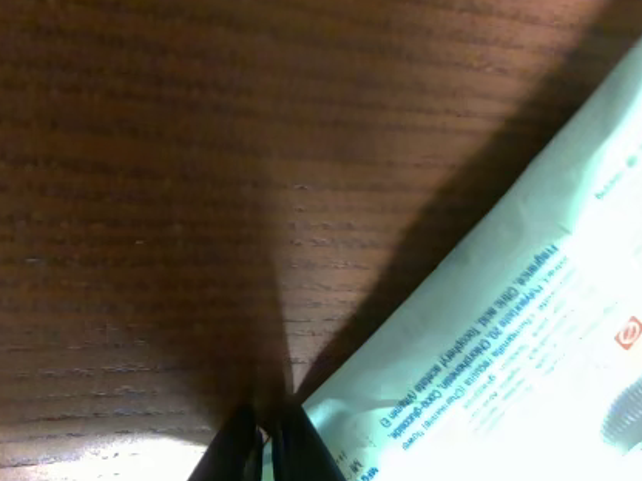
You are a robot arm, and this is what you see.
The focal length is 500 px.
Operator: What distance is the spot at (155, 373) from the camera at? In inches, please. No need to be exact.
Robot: 3 inches
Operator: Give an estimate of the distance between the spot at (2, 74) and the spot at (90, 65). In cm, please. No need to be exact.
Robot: 1 centimeter
